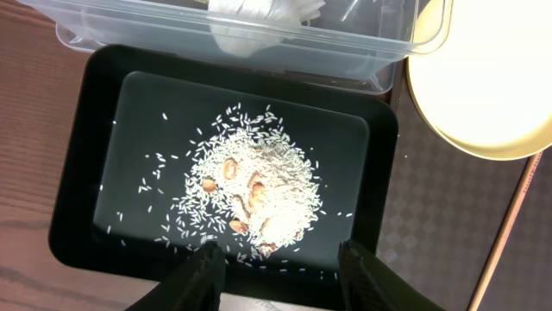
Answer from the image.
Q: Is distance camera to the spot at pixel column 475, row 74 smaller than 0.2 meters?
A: no
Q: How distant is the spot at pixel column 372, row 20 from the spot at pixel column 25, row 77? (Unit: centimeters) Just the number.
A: 34.2
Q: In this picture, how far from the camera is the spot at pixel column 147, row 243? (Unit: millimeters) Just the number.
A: 266
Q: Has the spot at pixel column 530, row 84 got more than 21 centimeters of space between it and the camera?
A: yes
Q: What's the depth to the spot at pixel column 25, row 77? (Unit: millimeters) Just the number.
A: 264
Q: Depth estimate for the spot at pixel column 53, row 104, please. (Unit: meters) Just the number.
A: 0.265
